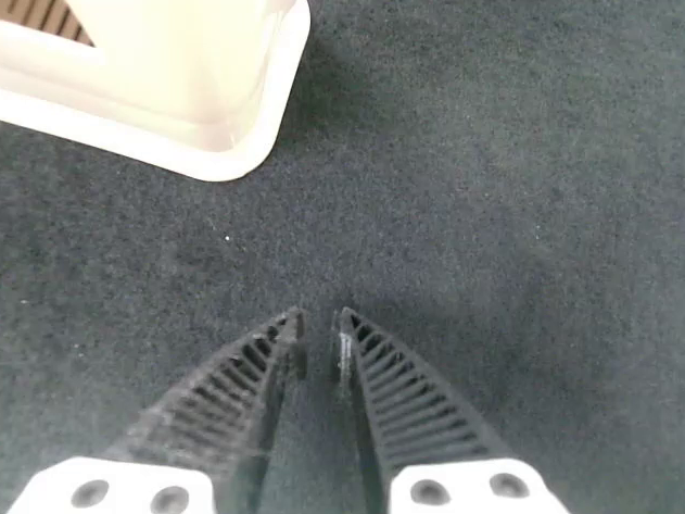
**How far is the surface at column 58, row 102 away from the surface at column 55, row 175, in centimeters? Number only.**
2.0

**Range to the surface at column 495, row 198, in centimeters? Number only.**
15.2

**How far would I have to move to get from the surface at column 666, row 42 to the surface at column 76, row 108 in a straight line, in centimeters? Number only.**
18.9

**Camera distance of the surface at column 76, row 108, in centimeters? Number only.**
13.4

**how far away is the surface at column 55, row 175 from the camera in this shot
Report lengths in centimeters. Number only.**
13.4

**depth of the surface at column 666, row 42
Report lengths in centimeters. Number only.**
16.8

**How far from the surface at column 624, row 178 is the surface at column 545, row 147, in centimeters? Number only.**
2.8

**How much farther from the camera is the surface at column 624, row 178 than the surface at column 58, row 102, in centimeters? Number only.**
2.5

